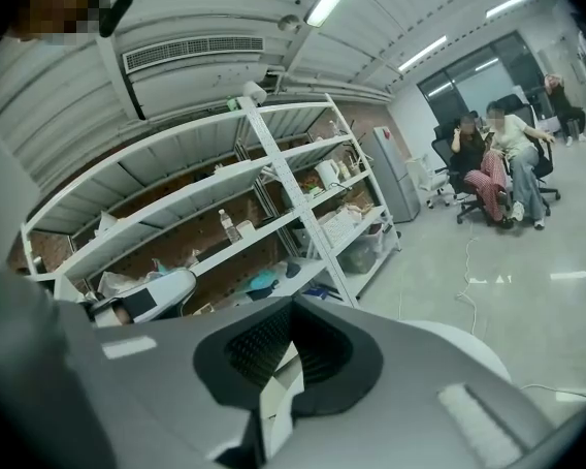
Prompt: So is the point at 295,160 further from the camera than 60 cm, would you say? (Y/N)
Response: Y

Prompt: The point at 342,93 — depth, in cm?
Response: 211.0 cm

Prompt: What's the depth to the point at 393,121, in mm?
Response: 3248 mm

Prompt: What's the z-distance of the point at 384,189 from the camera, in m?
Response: 2.108 m

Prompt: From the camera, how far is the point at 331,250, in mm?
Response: 1161 mm

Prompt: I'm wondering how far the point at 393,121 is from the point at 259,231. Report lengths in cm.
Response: 490.0 cm

